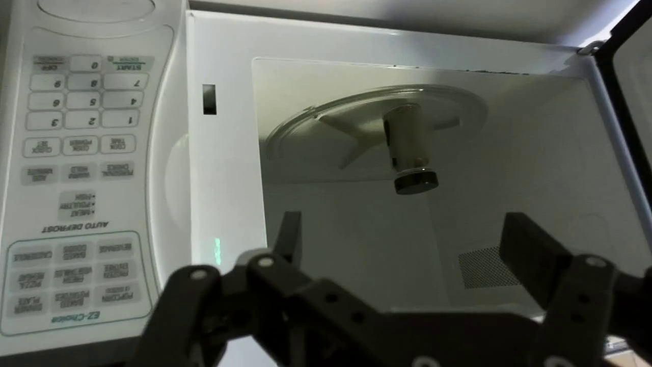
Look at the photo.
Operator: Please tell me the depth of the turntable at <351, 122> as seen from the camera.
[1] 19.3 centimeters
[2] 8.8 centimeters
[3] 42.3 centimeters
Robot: [3] 42.3 centimeters
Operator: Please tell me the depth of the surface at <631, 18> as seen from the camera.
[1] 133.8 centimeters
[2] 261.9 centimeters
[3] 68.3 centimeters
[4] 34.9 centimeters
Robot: [4] 34.9 centimeters
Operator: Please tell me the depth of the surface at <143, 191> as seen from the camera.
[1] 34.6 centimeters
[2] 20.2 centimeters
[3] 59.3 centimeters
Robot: [2] 20.2 centimeters
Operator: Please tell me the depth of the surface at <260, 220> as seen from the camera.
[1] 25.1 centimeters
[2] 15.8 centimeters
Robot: [1] 25.1 centimeters
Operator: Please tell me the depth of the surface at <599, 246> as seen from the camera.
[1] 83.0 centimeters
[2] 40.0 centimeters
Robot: [2] 40.0 centimeters
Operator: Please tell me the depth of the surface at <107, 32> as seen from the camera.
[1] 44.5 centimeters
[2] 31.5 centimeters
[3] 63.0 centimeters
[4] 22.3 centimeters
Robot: [4] 22.3 centimeters
